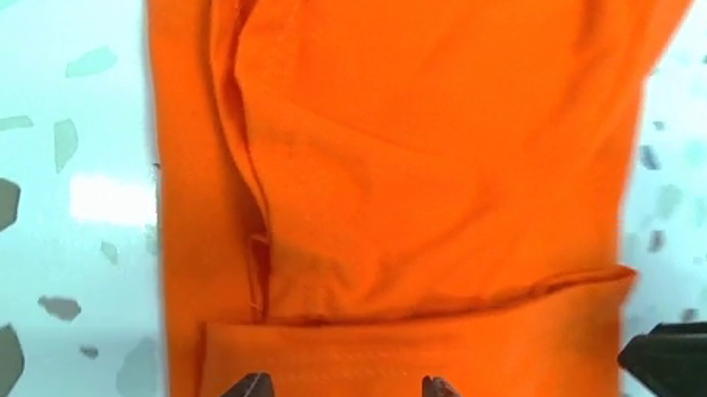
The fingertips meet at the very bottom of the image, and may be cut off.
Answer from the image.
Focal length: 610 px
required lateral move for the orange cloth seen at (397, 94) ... Right
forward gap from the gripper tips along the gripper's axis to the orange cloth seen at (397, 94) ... 4.4 in
